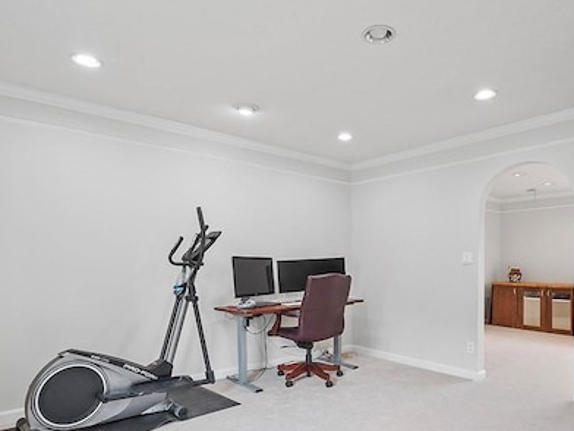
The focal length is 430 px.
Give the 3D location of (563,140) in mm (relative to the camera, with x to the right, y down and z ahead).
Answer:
(2348, -636, 3487)

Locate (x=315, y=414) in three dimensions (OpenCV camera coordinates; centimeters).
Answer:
(22, 150, 307)

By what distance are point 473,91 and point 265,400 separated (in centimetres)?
290

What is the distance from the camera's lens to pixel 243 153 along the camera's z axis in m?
4.54

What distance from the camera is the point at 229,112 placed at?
3.72 metres

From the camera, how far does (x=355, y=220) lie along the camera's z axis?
5392 millimetres

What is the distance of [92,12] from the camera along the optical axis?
2.30 m

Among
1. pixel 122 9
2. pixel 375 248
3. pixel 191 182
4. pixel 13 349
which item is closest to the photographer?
pixel 122 9

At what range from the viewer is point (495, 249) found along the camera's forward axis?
25.1ft

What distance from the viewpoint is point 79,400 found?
9.21ft

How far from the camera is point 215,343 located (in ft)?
13.5

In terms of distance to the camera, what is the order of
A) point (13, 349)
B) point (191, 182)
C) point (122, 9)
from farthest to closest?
point (191, 182), point (13, 349), point (122, 9)

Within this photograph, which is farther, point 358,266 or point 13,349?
point 358,266

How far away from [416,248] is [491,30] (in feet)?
8.78

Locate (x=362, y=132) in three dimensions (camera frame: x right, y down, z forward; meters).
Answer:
(0.75, -0.79, 4.17)

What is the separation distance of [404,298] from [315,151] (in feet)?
6.38

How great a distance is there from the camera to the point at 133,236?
3.74 meters

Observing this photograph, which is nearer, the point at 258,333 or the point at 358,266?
the point at 258,333

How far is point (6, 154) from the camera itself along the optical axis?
3241 millimetres

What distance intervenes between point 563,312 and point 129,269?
6.03 m

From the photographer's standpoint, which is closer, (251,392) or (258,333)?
(251,392)

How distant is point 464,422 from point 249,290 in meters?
2.24

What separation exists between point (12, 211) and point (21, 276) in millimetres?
461
